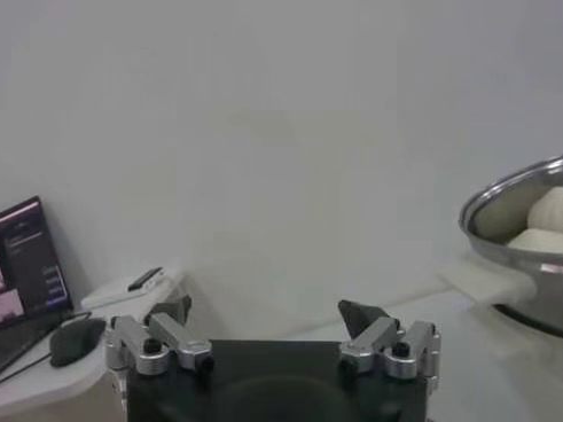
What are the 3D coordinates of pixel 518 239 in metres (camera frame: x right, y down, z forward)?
(0.235, 0.028, 0.392)

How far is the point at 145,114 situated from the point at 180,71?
0.348ft

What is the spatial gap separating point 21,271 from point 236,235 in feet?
1.59

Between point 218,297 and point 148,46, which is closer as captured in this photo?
point 148,46

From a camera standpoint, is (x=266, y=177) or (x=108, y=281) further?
(x=108, y=281)

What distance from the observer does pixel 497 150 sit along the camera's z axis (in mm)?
657

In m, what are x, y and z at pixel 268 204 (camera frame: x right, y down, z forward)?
(-0.025, -0.012, 0.714)

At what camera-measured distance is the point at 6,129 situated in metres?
0.74

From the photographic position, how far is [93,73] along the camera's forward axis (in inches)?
27.60

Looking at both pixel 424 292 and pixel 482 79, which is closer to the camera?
pixel 482 79

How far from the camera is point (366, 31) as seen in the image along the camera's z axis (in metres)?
0.64

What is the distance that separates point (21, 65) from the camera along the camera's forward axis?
714mm

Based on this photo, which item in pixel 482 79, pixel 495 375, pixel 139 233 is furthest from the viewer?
pixel 139 233

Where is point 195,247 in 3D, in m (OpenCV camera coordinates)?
(-0.173, 0.072, 0.746)

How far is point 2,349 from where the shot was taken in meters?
0.65

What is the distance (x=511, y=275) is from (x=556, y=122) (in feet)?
1.45

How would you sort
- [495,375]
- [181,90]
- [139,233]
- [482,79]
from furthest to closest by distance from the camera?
[139,233] → [181,90] → [482,79] → [495,375]

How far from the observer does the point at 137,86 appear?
0.70m

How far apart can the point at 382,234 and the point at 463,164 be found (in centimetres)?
18.0

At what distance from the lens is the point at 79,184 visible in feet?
2.45

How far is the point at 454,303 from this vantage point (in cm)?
65.7

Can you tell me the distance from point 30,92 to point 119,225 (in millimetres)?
324

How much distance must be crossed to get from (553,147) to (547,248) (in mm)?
370
